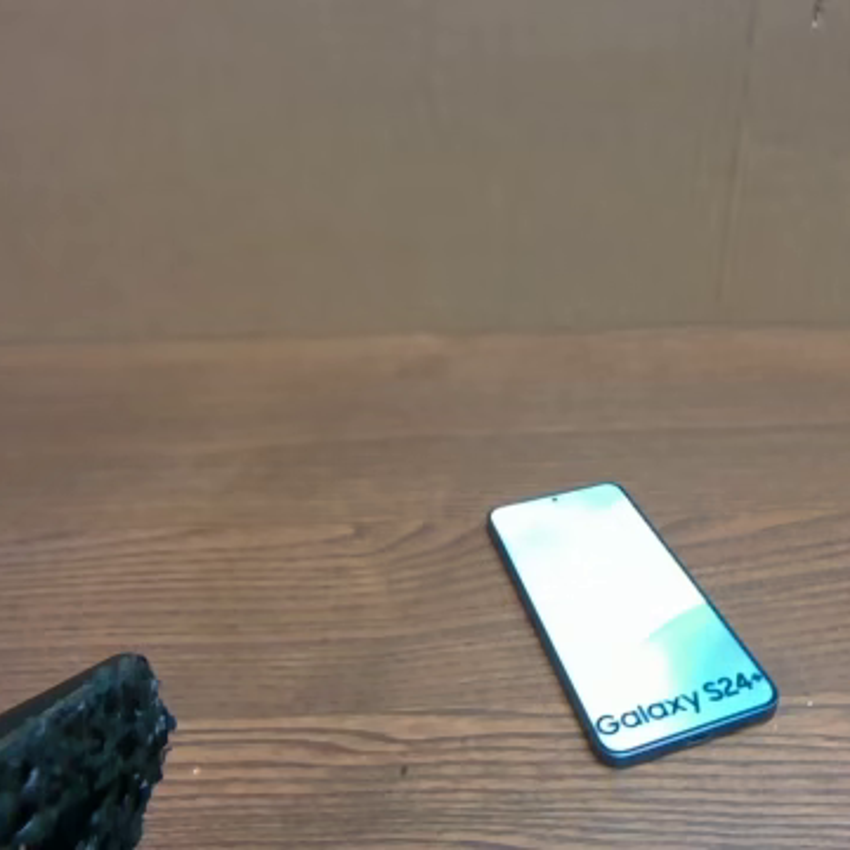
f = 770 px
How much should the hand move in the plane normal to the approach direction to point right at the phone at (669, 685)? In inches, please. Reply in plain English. It's 2.0in to the right and 5.9in down in the gripper's frame.
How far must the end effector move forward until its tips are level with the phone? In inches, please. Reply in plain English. About 6.0in along the axis.
